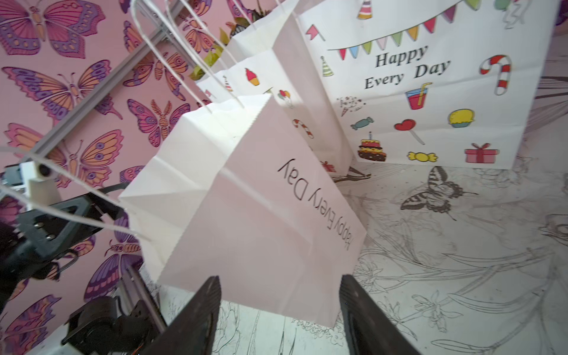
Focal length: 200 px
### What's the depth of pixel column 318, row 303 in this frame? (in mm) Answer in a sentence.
It's 243 millimeters away.

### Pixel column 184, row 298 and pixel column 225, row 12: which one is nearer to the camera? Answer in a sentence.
Pixel column 184, row 298 is closest.

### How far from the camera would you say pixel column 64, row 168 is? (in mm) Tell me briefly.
Around 592 millimeters.

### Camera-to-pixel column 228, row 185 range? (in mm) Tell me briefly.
Around 144 millimeters.

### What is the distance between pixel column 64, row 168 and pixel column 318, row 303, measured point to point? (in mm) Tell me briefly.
roughly 786 millimeters

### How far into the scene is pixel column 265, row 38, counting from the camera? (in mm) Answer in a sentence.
I'd estimate 382 millimeters.

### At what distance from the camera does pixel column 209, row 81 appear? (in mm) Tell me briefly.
Estimated at 352 millimeters.

